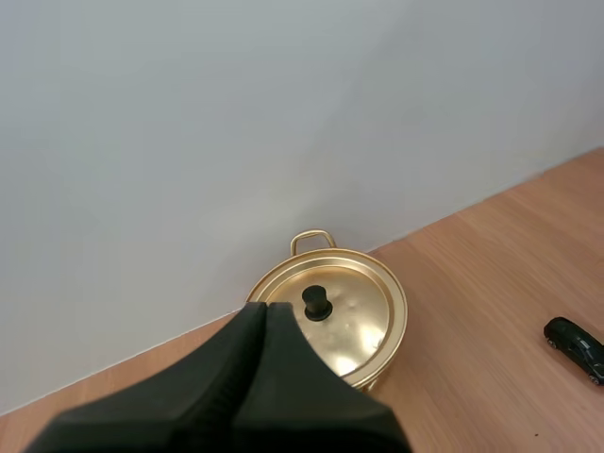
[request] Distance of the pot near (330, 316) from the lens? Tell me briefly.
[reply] Somewhere near 14 inches.
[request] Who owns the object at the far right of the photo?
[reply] The photo can't tell us who owns it.
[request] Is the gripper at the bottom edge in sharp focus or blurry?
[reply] Blurry
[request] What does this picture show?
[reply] A gold-coloured pot with a black-knobbed lid sits on a wooden surface against a plain pale wall, with a small black object to the right and a dark gripper in the foreground.
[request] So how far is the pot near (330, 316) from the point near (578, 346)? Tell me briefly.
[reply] That's roughly 9 inches.
